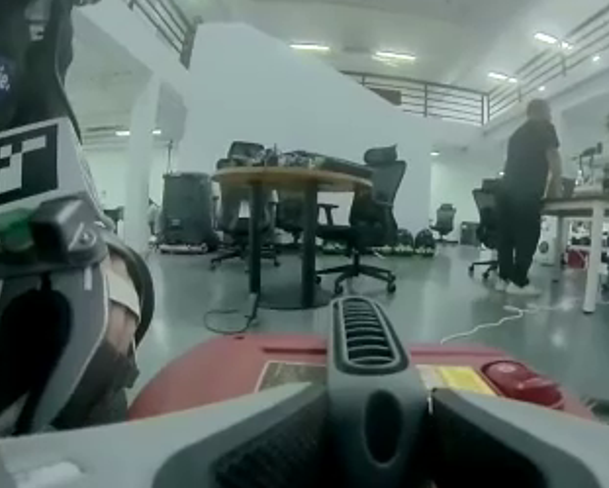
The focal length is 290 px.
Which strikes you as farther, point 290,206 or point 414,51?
point 414,51

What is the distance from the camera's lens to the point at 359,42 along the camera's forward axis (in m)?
6.549

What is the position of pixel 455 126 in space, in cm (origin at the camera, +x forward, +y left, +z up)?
(501.7, -287.4, 235.7)

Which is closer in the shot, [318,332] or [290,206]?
[318,332]

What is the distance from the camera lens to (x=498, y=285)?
2065mm

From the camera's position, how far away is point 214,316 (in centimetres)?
152.5

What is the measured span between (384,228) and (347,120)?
2.515m

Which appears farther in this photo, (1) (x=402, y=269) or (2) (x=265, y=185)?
(1) (x=402, y=269)

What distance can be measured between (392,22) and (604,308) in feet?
22.882

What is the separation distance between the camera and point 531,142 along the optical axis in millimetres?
1742

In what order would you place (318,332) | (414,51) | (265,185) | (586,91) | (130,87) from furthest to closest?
(414,51) > (130,87) > (586,91) > (265,185) > (318,332)

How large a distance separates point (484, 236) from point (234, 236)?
8.325 feet

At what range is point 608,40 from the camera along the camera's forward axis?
79.89 inches

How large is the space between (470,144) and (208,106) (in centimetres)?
470.9

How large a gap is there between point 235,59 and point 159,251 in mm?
2776

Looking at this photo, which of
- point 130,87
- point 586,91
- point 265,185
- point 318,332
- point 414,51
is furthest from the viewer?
point 414,51

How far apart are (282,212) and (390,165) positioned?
196.1 centimetres

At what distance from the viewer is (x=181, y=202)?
11.992 feet

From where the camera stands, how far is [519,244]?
6.058ft

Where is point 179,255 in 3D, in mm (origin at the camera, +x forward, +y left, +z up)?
(3549, 1494, -140)

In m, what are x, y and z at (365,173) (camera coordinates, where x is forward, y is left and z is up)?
(1.606, -0.331, 0.399)

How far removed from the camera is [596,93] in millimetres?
2158

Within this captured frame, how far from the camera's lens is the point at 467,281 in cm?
226.4
